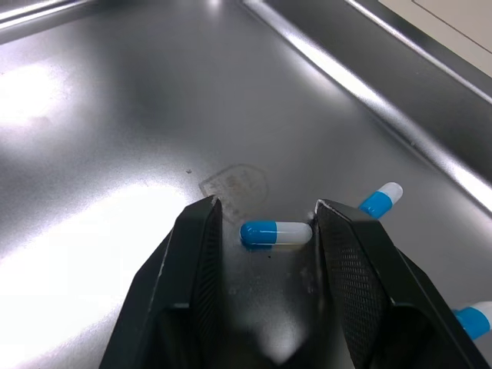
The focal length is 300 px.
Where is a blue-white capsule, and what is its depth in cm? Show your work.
Location: (264, 234)
Edges: (240, 234), (311, 234)
Size in the image = 311 - 240 = 71 px
Physical size ~ 2.4 cm
Depth = focal length * physical size / size in the image = 300 * 2.4 / 71 = 10.1 cm
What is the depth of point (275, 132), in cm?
12.1
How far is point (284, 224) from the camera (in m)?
0.101
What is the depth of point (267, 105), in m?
0.127
